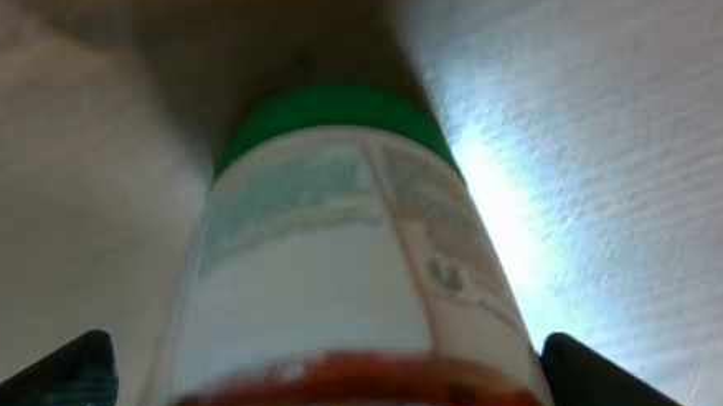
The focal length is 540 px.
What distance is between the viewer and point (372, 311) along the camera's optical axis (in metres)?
0.07

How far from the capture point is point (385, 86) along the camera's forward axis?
132 millimetres

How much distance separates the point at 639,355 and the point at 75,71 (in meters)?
0.20

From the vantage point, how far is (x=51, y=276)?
0.16m

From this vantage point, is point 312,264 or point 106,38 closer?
point 312,264

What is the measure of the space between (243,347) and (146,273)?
10.6 centimetres

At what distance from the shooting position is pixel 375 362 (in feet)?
0.22

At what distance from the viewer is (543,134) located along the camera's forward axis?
0.14 m

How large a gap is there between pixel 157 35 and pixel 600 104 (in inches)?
4.37

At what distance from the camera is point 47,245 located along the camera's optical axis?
15.4cm

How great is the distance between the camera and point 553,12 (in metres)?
0.12

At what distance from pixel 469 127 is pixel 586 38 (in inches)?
1.35

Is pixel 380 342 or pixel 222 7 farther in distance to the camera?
pixel 222 7

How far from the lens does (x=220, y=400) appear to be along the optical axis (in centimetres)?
6.8

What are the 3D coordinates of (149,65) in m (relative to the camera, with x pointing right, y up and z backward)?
(-0.051, 0.033, -0.125)

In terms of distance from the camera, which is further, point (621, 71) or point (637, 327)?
point (637, 327)

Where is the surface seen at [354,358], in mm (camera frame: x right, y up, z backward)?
(-1, -19, -67)

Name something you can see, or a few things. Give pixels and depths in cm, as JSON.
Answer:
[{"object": "jar", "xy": [342, 271], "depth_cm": 7.5}]
